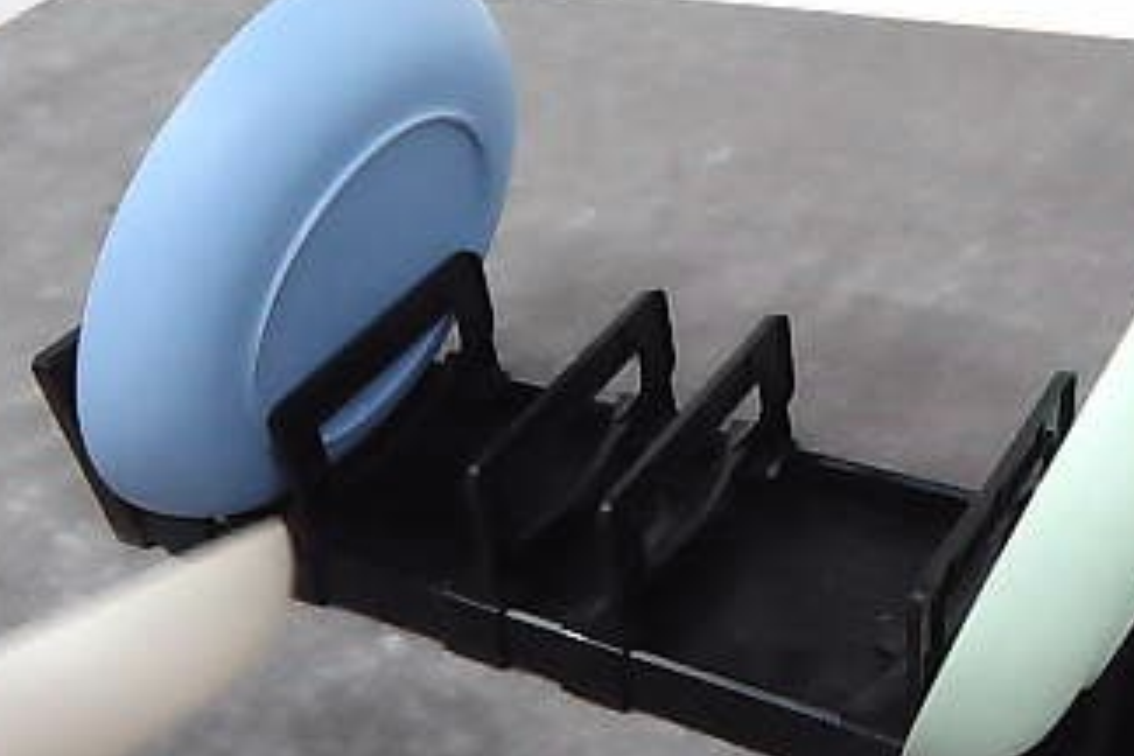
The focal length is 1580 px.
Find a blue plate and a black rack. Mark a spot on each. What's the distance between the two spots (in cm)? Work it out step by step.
Blue plate: pixel (341, 145), depth ≈ 43.6 cm
Black rack: pixel (614, 540), depth ≈ 43.0 cm
Difference across the image ≈ 13.3 cm
Depth difference = 43.6 - 43.0 = 0.6 cm
Total distance = √(difference across the image² + depth difference²) = √(13.3² + 0.6²) = 13.3 cm
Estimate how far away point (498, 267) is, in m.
0.675
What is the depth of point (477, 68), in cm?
47.1
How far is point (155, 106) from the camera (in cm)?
84.8
